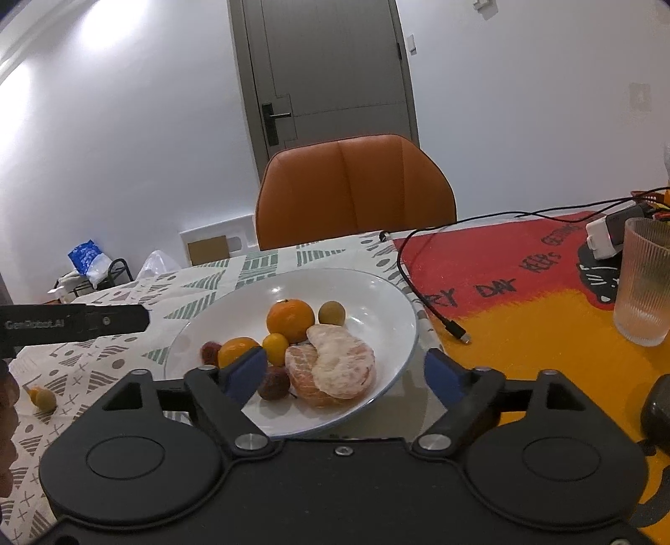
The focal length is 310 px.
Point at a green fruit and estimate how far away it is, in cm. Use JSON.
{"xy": [332, 313], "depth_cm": 27.6}
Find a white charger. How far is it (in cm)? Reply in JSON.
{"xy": [607, 235], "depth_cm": 30.3}
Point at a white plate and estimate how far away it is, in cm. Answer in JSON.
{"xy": [402, 306], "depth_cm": 24.7}
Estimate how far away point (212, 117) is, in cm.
141.3
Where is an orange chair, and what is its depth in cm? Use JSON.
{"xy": [356, 189], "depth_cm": 76.2}
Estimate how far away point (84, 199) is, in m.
1.453
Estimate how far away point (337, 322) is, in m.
0.276
